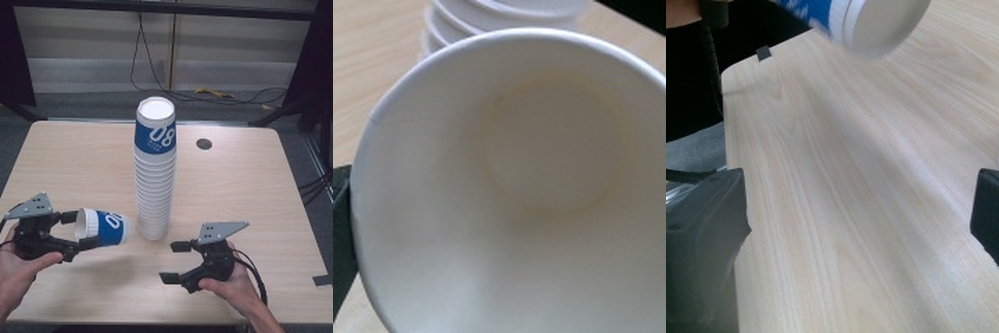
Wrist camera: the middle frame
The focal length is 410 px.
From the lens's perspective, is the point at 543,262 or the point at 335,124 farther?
the point at 335,124

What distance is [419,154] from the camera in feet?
0.309

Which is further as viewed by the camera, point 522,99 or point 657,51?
point 657,51

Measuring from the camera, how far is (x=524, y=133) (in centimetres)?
11.4

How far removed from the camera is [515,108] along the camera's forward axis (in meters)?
0.110

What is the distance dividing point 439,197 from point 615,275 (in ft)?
0.151

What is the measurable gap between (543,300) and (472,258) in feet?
0.067

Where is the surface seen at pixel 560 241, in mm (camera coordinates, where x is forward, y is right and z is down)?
(114, 17, 21)

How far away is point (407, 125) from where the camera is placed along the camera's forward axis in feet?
0.285

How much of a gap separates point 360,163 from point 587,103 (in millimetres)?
57

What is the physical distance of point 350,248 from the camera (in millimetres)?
86

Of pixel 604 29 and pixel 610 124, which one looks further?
pixel 604 29

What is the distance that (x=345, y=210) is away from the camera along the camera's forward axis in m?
0.082

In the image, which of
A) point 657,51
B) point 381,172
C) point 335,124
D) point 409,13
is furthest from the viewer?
point 657,51

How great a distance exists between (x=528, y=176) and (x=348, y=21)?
1.113ft

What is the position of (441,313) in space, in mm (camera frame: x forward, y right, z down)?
(92, -13, 33)

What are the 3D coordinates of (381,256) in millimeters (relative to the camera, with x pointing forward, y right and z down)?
(89, -26, 20)

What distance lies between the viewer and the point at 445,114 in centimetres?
9.4

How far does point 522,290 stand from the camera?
102 millimetres

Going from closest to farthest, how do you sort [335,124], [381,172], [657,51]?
[381,172], [335,124], [657,51]

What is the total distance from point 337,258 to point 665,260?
0.225ft

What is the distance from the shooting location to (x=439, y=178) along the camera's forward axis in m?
0.102

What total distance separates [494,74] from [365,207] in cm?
4.1
